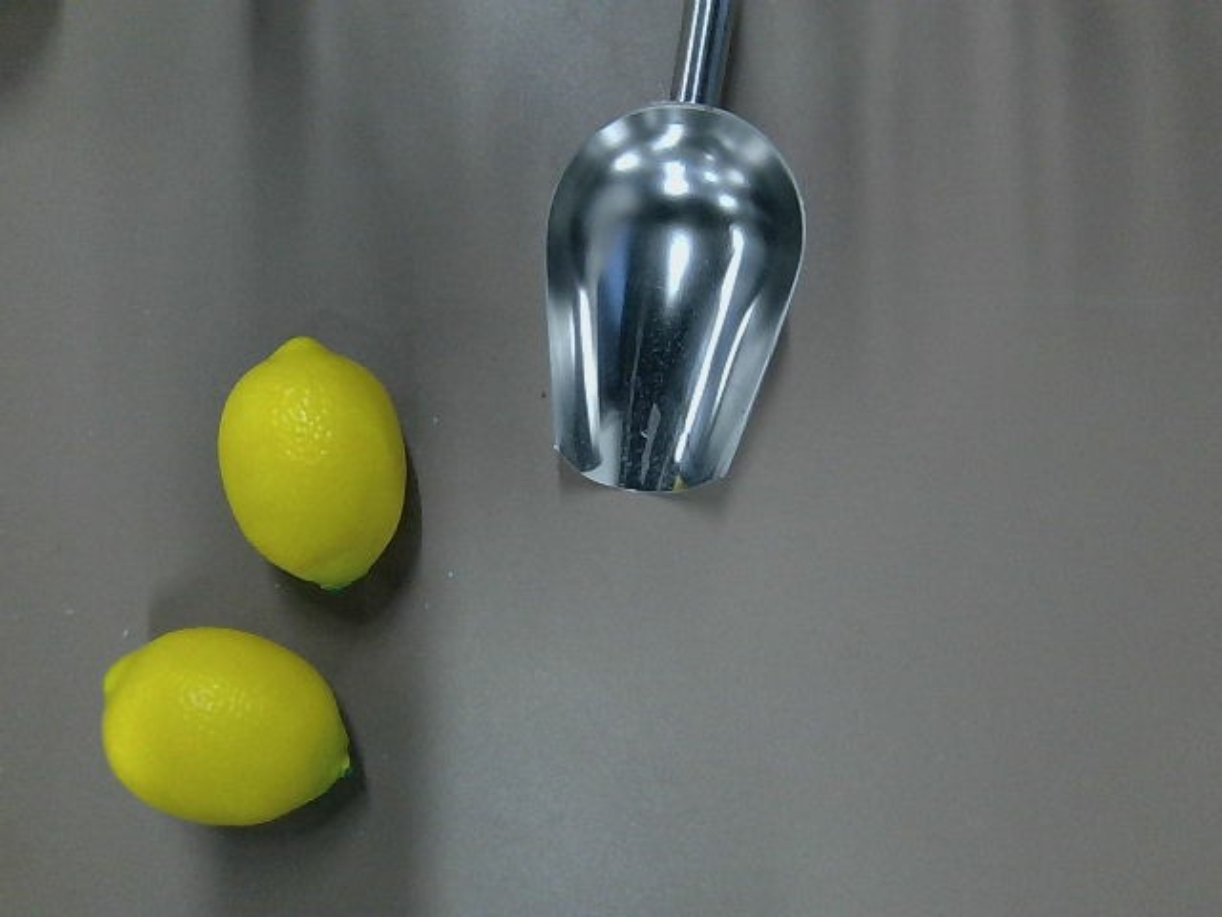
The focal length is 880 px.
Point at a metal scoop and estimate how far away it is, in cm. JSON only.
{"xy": [676, 209], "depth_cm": 33.3}
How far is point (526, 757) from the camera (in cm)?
37.3
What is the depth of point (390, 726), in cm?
37.1
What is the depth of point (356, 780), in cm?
37.1
